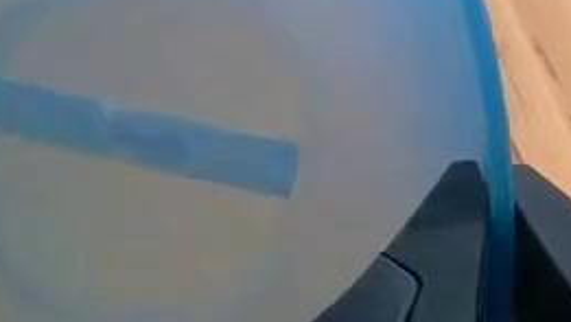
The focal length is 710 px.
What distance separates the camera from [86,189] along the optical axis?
0.577ft

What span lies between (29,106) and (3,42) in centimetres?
1.5

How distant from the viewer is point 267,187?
0.158 metres

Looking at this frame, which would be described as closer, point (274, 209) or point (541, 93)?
point (274, 209)

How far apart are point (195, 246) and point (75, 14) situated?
5.7 cm

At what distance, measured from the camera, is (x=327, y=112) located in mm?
145

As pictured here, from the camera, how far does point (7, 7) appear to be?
167 millimetres

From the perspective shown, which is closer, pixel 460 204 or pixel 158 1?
pixel 460 204

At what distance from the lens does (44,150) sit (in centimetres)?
17.6

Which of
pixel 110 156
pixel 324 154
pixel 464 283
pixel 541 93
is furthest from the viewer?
pixel 541 93

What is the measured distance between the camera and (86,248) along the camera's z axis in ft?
0.580

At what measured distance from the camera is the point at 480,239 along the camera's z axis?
3.09 inches

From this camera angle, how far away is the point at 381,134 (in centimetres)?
13.3

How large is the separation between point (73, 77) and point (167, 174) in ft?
0.098

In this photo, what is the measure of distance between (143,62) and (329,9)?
0.157 feet

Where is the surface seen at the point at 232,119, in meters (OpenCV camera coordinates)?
(-0.011, -0.009, 0.160)

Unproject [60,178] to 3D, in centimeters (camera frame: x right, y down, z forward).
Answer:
(-5.0, 0.3, 17.7)

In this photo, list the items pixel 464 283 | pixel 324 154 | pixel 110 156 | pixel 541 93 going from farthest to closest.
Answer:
1. pixel 541 93
2. pixel 110 156
3. pixel 324 154
4. pixel 464 283

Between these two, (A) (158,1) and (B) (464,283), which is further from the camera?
(A) (158,1)

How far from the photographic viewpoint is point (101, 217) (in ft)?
0.575

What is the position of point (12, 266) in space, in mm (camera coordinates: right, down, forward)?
(-60, 23, 182)

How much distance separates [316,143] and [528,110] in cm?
22.7

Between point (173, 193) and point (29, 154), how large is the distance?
0.115 feet
